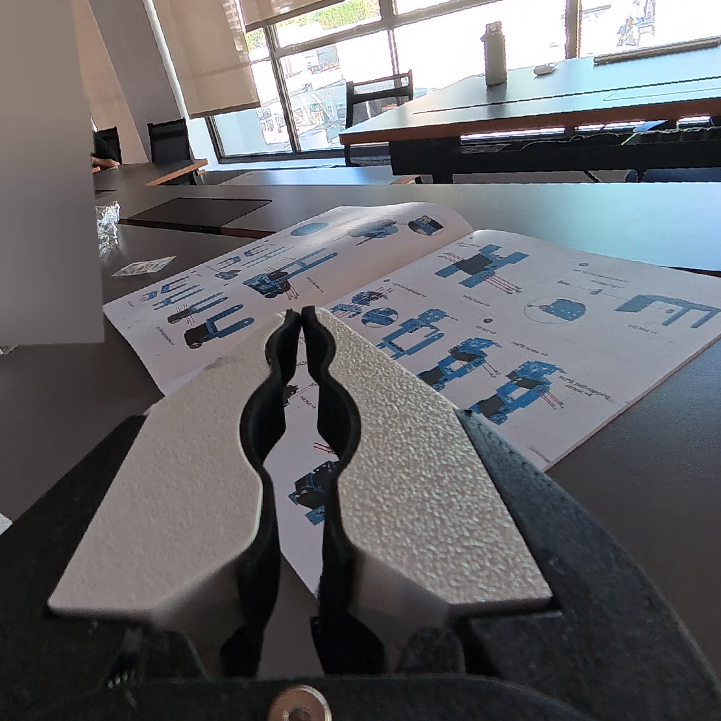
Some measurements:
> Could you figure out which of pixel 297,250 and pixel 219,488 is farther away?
pixel 297,250
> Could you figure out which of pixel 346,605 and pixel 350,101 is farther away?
pixel 350,101
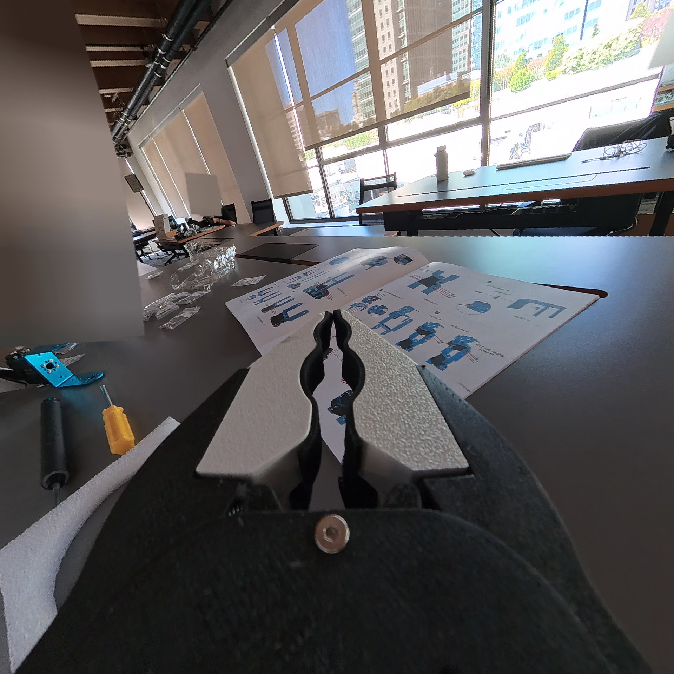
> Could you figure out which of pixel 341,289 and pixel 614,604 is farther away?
pixel 341,289
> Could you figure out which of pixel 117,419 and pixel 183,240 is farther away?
pixel 183,240
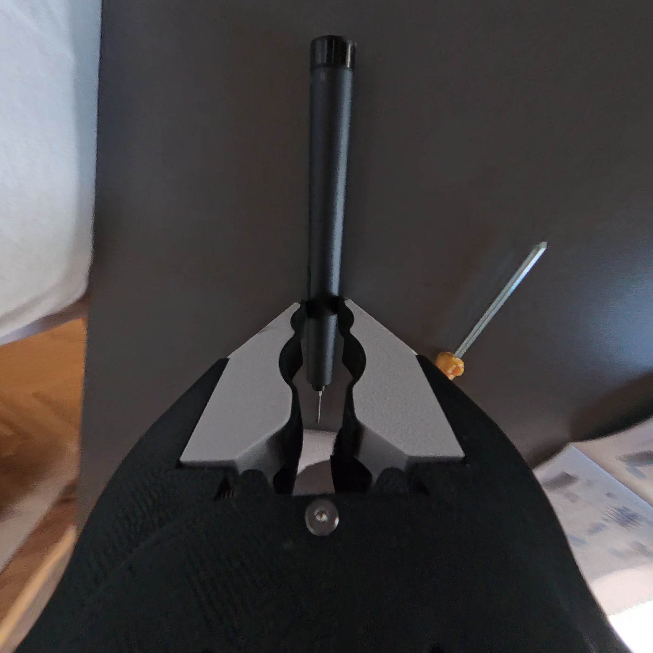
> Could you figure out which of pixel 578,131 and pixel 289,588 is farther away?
pixel 578,131
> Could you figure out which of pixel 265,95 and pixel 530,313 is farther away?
pixel 530,313
